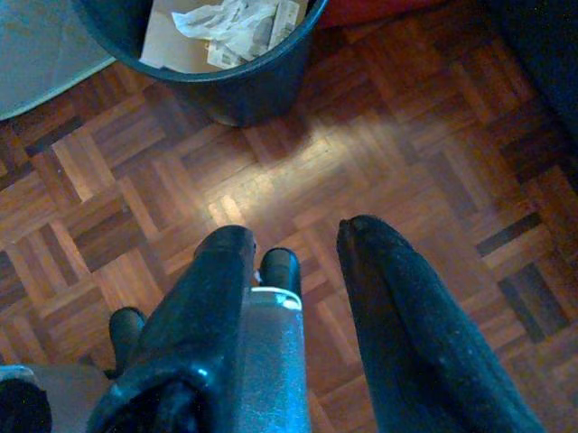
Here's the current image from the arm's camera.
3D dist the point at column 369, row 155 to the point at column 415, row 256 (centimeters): 61.6
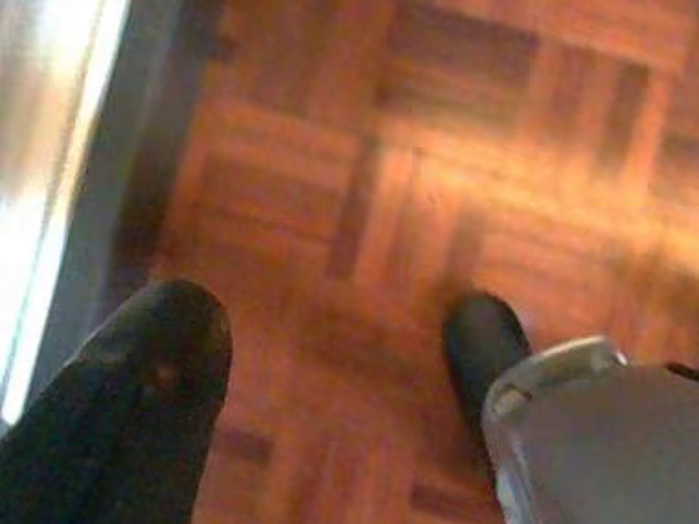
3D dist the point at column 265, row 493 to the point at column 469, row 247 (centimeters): 27.2
